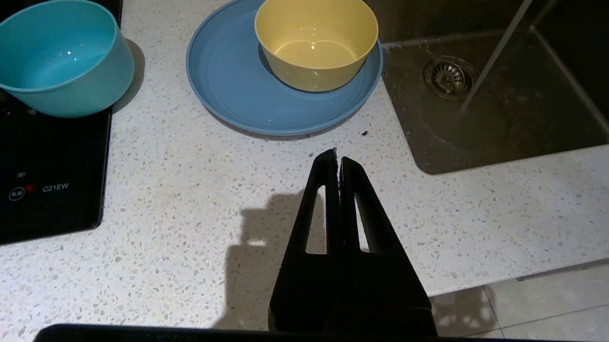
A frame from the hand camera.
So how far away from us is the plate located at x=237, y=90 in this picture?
31.6 cm.
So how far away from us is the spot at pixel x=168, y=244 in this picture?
25.6 cm.
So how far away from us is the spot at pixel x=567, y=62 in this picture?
63.6 cm.
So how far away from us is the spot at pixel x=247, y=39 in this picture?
34.6 cm.
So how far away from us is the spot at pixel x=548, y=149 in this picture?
55.6 cm.
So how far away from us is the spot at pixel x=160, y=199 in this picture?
27.2 cm.
